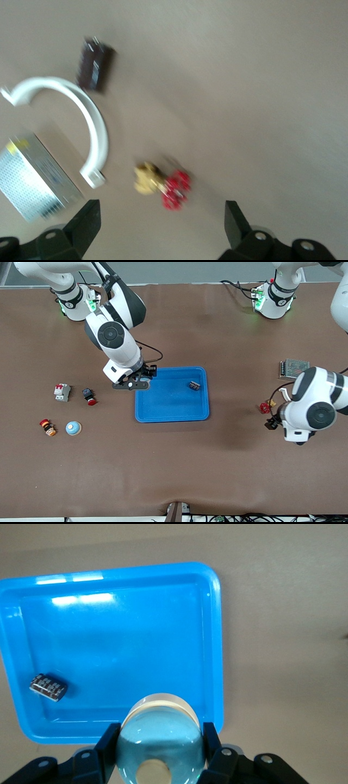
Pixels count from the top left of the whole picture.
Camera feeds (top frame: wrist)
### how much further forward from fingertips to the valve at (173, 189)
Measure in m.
~0.090 metres

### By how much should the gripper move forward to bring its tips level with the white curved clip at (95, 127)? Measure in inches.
~5.0 inches

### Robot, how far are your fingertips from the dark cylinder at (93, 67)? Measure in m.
~0.196 metres

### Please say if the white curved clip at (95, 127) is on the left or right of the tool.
left

